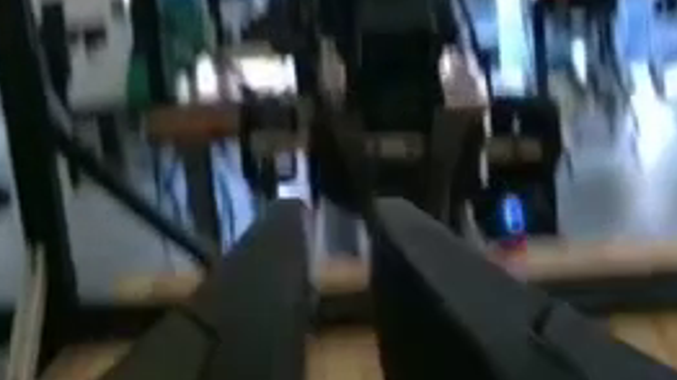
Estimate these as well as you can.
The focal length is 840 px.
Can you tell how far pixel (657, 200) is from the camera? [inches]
Roughly 136.2 in from the viewpoint.
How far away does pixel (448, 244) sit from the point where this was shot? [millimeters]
Looks like 92 mm.
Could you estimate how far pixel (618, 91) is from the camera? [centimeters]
Roughly 425.9 cm from the viewpoint.
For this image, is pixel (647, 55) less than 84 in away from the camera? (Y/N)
N.
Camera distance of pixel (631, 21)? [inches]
164.1 in, roughly.
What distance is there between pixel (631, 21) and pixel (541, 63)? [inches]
19.8 in or so.
